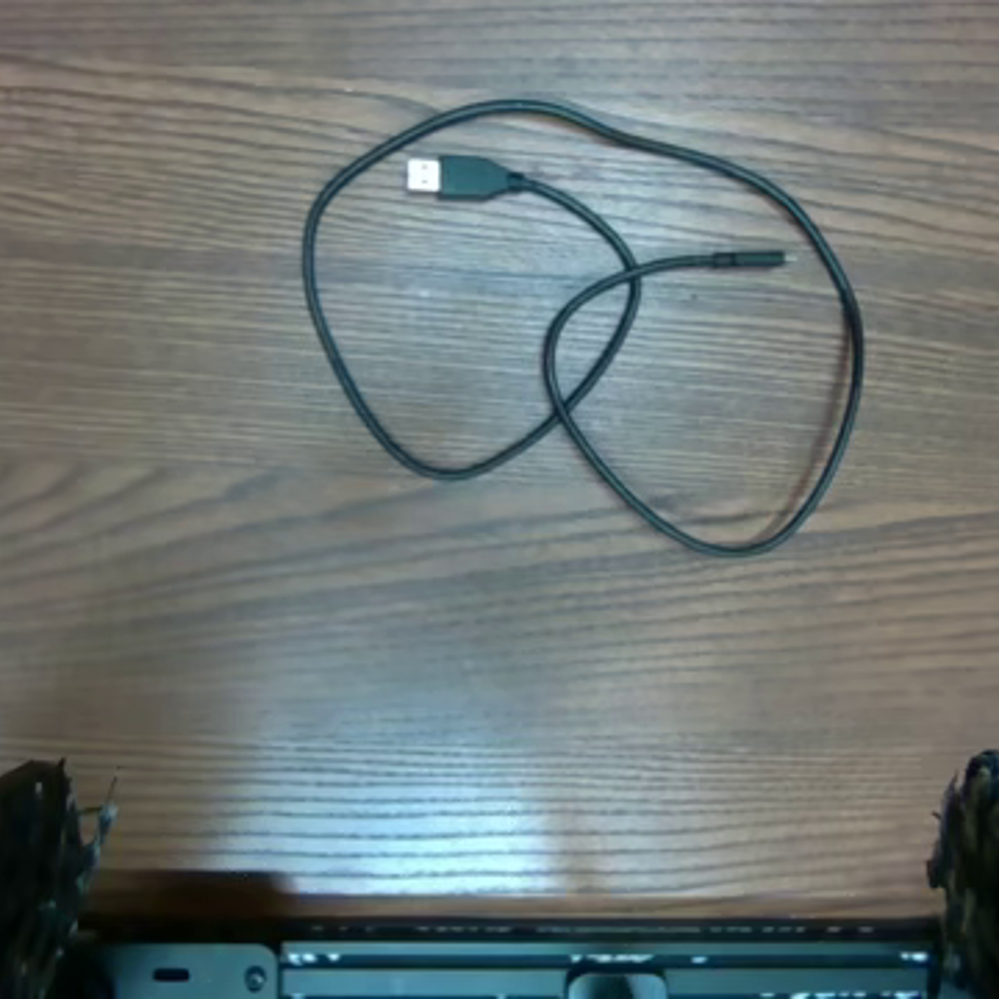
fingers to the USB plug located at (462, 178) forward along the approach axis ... 31.6 centimetres
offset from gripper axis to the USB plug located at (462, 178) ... left 2.6 centimetres, up 2.9 centimetres
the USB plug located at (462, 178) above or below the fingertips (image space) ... above
